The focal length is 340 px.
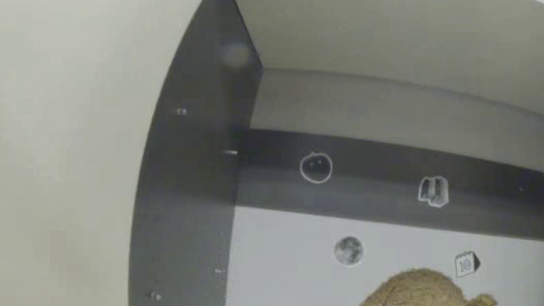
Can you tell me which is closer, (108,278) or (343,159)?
(108,278)

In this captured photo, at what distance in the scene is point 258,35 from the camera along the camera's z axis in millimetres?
418

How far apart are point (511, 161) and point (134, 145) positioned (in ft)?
1.578

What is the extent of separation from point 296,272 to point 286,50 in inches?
13.28

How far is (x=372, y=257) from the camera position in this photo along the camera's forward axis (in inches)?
15.12

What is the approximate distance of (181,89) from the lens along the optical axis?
0.875ft

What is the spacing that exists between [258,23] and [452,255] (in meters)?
0.430

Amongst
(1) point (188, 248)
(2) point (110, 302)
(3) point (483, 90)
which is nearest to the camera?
(2) point (110, 302)

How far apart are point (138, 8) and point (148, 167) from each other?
126 millimetres

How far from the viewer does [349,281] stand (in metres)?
0.380

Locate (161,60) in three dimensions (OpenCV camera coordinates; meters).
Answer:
(-0.081, -0.079, 0.225)

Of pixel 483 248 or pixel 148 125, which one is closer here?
pixel 148 125

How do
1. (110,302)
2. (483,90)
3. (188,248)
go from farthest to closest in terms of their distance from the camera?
(483,90), (188,248), (110,302)

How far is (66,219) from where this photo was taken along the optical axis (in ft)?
0.472

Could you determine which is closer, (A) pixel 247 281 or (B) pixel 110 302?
(B) pixel 110 302

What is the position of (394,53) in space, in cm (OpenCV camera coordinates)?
(15.0, -15.6, 39.8)

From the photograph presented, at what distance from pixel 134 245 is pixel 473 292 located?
43.0 cm

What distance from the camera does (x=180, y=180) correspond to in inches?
11.02

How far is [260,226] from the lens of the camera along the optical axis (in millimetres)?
411

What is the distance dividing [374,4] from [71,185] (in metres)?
0.332

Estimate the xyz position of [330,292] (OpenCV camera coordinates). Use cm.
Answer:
(7.1, 19.9, 37.9)

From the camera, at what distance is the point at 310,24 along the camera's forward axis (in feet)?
1.236

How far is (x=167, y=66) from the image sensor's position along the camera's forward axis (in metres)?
0.234
